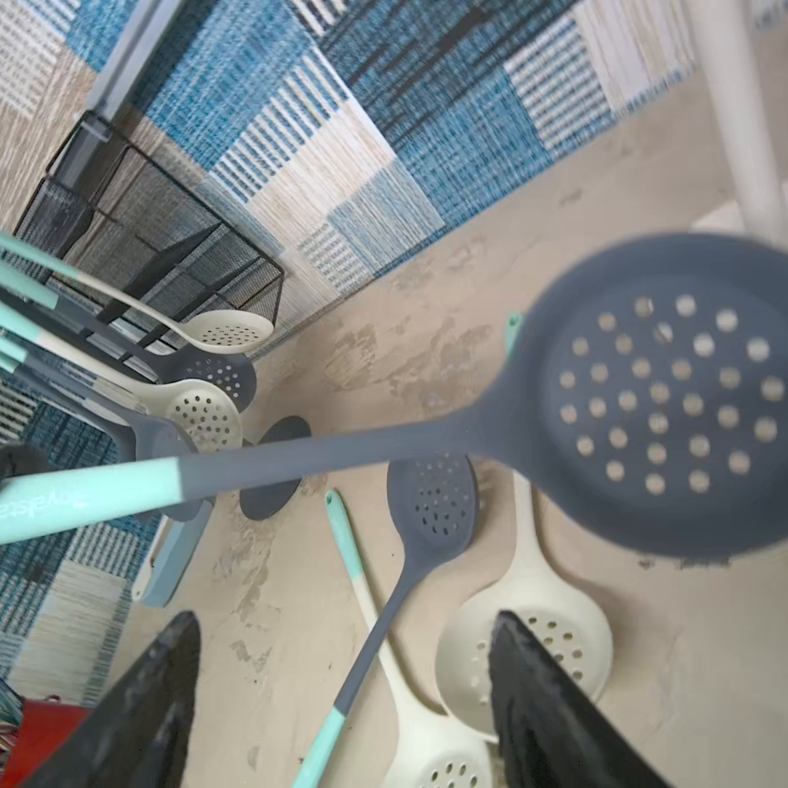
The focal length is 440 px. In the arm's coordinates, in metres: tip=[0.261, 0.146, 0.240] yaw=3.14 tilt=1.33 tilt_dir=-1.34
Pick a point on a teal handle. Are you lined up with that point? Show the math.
Teal handle: pixel (336, 510)
Spot straight below the gripper: (674, 765)
Offset right in the picture ≈ -0.216 m
Offset up in the picture ≈ 0.206 m
Picture right, in the arm's axes = (cos(yaw), sin(yaw)) = (cos(3.14), sin(3.14)) = (-1.000, 0.002)
Picture up, in the arm's axes = (-sin(yaw), cos(yaw)) = (-0.002, -1.000)
Move = offset right * picture right + offset up * picture up = -0.216 * (-1.000, 0.002) + 0.206 * (-0.002, -1.000) = (0.216, -0.206) m
New position = tip + move = (0.261, 0.146) + (0.216, -0.206) = (0.477, -0.060) m
Distance to move = sqrt(0.216^2 + (-0.206)^2) = 0.298 m
Lined up (within 0.02 m)? 0.298 >= 0.02, so no
